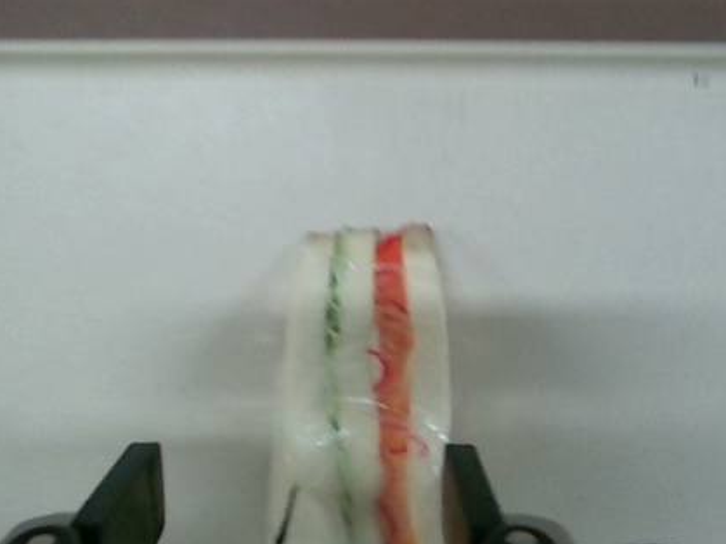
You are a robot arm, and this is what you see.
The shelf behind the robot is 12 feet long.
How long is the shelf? The shelf is 12 feet long.
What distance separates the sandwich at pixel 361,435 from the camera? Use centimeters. 20.8 cm
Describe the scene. A sandwich in clear wrap lies on a plain white surface, with its layers of white bread and green and red-orange fillings showing. Two dark gripper fingers reach in from the bottom of the view. A brownish strip runs along the top, beyond the edge of the white surface.
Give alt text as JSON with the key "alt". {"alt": "A wrapped sandwich with green and red-orange fillings on a white surface, near two dark gripper fingers"}
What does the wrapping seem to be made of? It seems to be made of thin, clear plastic.
